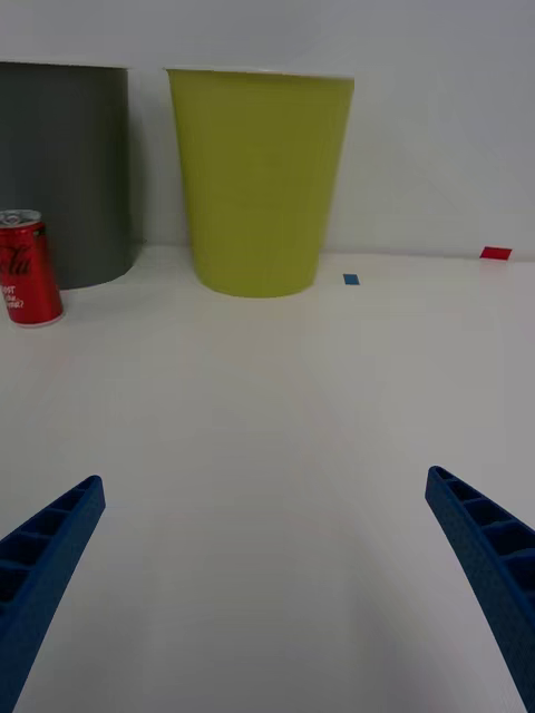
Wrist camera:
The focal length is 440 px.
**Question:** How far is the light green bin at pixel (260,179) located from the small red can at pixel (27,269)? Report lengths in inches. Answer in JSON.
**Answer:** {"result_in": 9.6}

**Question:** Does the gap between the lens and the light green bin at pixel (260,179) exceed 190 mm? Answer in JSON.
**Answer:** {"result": true}

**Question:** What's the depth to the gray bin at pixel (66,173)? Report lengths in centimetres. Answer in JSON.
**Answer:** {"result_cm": 45.0}

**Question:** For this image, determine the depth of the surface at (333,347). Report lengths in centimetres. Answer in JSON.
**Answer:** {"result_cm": 44.0}

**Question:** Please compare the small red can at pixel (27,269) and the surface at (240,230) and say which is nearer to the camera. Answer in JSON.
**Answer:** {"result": "small red can at pixel (27,269)"}

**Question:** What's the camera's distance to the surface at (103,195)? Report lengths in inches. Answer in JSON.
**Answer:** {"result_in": 19.3}

